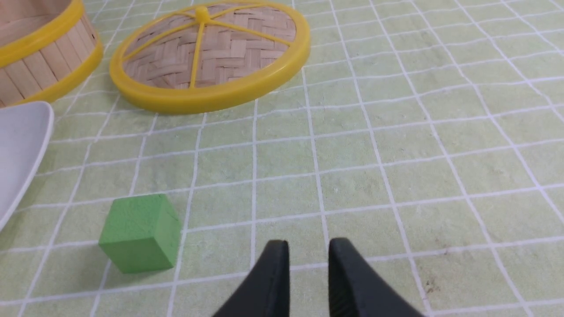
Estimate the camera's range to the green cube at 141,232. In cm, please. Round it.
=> Somewhere near 24 cm.
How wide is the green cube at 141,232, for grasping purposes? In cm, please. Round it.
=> Maybe 5 cm.
